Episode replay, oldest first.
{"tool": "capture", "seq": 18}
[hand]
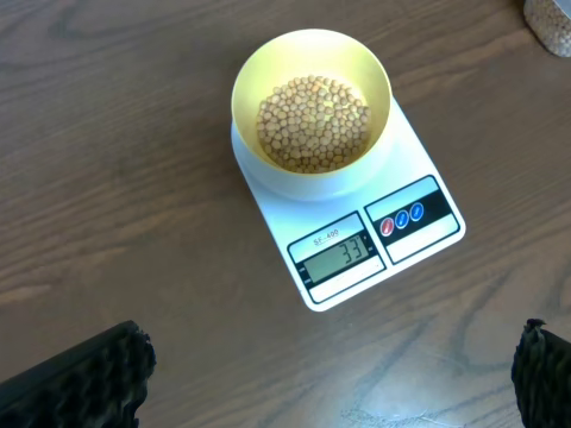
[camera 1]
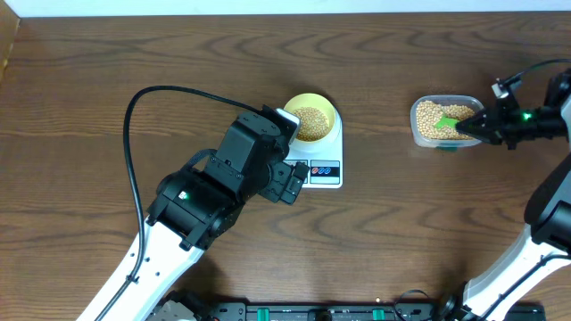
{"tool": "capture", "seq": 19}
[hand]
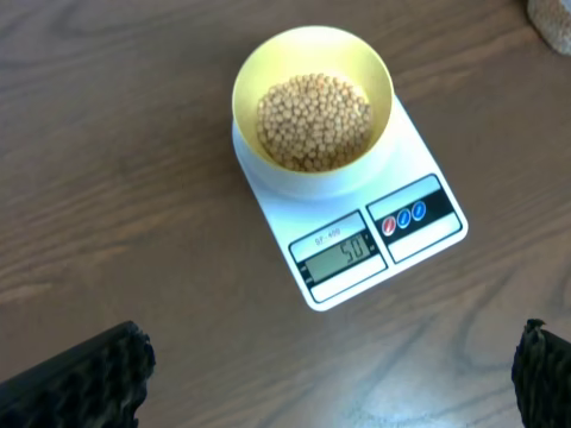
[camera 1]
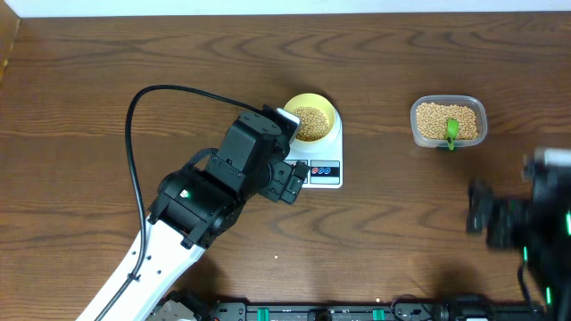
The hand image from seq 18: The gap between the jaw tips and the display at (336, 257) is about 22.7 cm.
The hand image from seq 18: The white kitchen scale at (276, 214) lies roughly 23.7 cm from the fingertips.
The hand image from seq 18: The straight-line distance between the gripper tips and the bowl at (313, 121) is 24.8 cm.
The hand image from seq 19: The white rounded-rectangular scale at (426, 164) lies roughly 26.4 cm from the fingertips.
